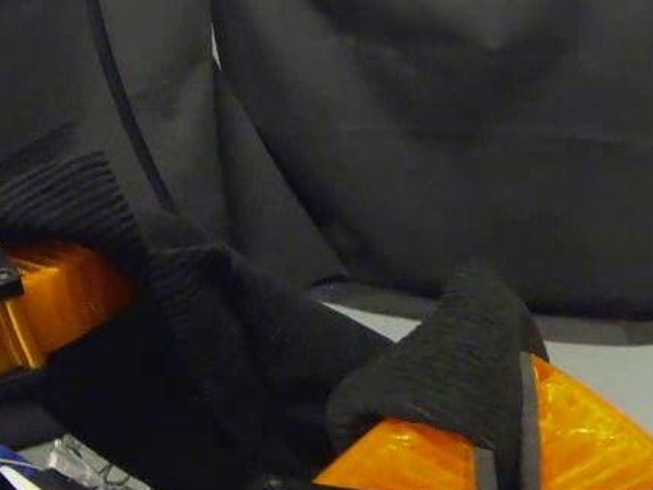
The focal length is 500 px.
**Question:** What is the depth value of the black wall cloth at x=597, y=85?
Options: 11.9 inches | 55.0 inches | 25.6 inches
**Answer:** 25.6 inches

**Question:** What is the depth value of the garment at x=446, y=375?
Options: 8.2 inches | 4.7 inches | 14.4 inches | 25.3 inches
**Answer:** 4.7 inches

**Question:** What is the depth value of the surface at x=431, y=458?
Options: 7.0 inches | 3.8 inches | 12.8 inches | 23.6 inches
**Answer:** 3.8 inches

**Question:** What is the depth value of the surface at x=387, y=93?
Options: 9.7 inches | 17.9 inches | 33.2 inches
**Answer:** 33.2 inches

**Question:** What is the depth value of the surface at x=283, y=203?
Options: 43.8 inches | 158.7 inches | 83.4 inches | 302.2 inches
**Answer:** 43.8 inches

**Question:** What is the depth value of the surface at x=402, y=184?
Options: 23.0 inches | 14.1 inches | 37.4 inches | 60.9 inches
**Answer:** 37.4 inches

